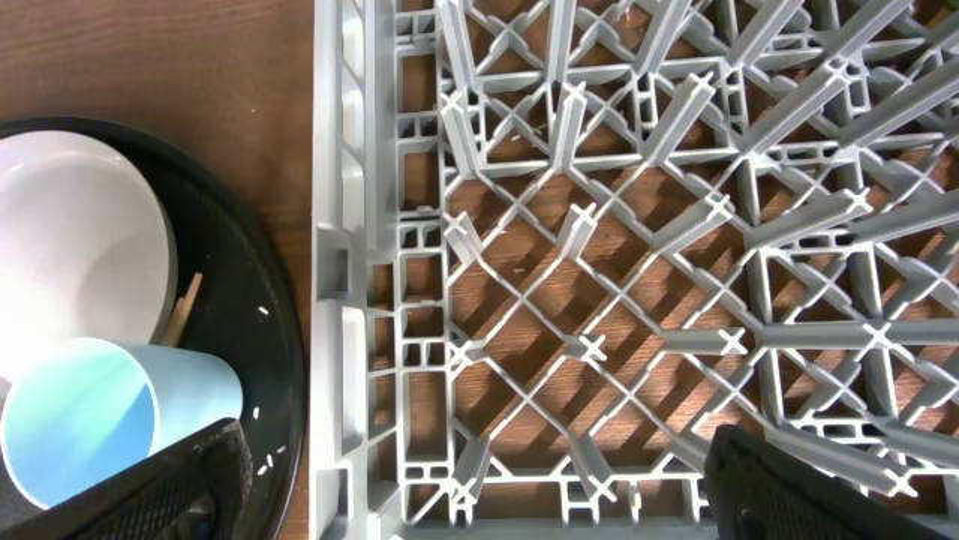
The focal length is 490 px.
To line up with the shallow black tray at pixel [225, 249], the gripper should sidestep left.
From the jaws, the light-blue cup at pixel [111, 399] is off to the left as seen in the photo.
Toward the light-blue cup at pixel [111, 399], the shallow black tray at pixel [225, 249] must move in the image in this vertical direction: down.
